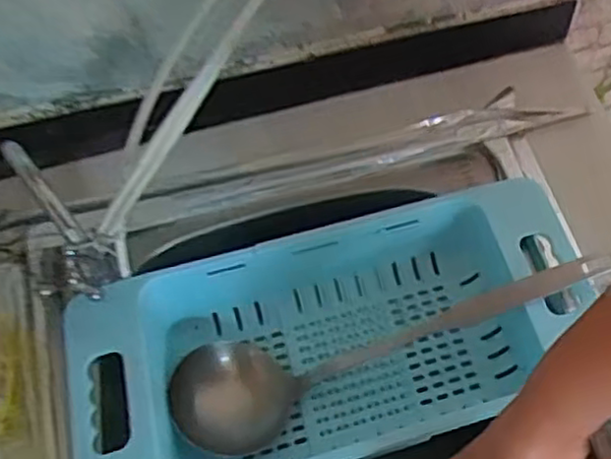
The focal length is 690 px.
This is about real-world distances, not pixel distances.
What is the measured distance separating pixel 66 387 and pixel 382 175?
291 mm

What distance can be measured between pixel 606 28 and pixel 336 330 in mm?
405

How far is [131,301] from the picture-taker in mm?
557

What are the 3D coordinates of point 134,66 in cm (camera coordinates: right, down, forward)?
(-12.9, -12.6, 57.4)

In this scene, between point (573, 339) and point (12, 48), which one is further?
point (12, 48)

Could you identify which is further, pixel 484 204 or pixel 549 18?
pixel 549 18

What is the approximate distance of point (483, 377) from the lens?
0.56m

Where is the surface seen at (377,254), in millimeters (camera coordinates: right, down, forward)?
(63, 22, 598)

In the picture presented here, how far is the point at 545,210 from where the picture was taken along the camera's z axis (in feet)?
1.85

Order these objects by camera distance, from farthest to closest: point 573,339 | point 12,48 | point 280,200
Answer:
point 280,200, point 12,48, point 573,339

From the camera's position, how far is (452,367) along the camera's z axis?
22.24 inches

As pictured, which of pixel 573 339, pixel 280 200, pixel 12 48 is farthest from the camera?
pixel 280 200

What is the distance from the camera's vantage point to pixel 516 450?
36.4 cm

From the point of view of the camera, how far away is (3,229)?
59.7cm

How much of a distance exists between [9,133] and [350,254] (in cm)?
28.7

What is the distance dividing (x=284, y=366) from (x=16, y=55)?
307mm

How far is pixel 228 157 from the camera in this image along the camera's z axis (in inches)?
24.09

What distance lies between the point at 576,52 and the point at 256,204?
14.56 inches

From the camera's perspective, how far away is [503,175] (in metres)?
0.57

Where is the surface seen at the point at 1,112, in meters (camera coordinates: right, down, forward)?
(-0.229, -0.089, 0.585)

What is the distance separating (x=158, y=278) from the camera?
21.96 inches
